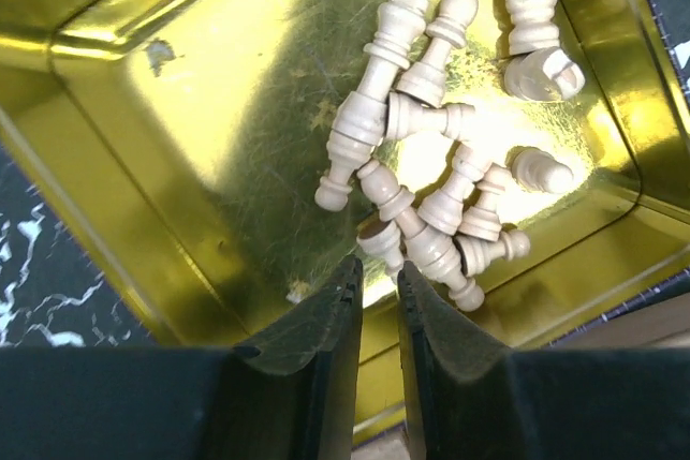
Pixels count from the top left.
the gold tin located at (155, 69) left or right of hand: Left
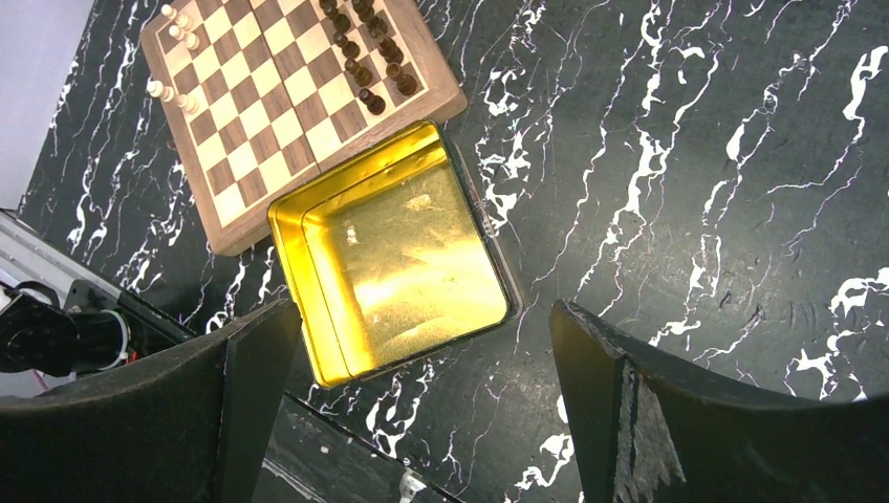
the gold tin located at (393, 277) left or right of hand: Left
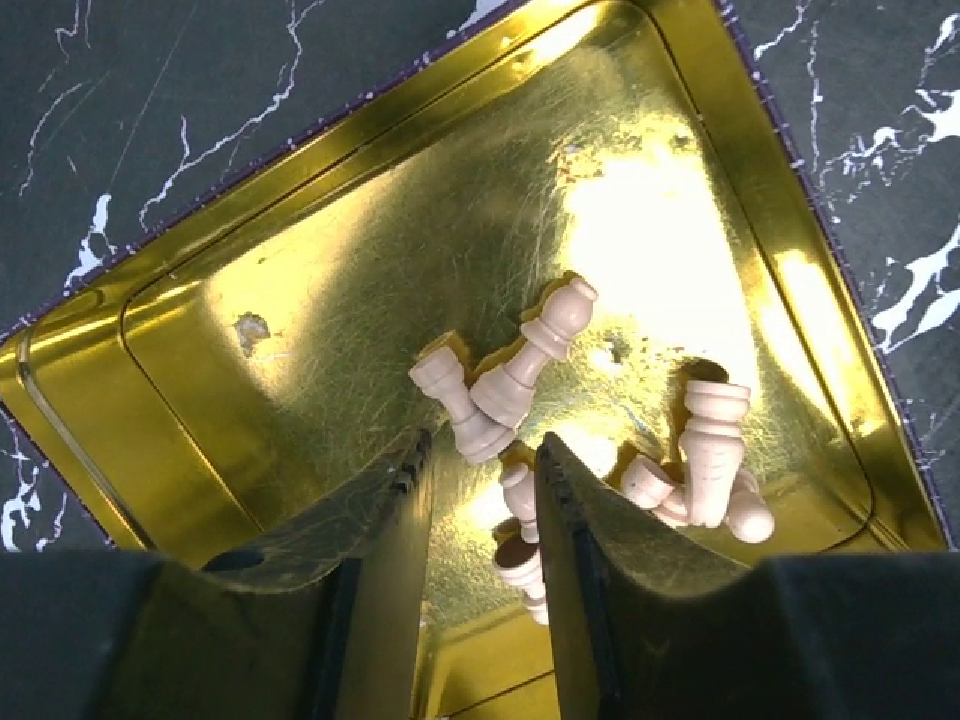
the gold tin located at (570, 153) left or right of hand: Right
